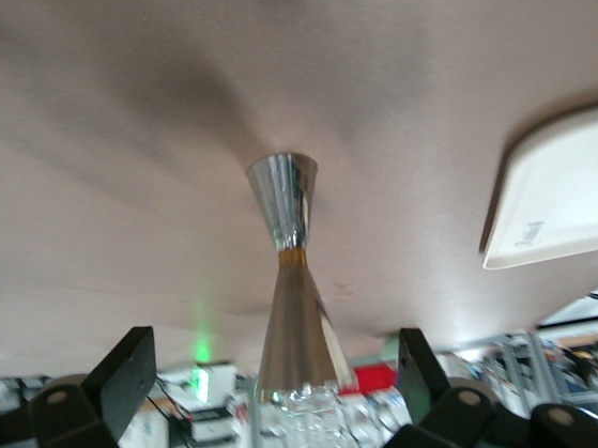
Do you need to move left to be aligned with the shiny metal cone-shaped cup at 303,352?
No

